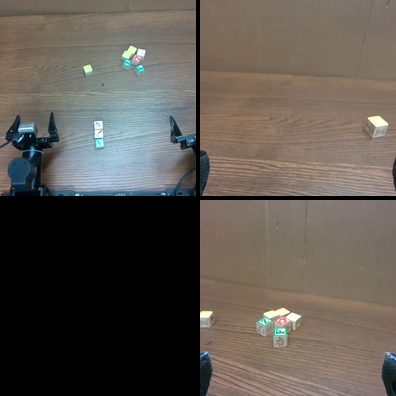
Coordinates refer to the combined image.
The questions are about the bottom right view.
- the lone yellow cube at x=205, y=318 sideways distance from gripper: Left: 0.22 m
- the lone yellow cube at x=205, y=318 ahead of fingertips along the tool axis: 0.30 m
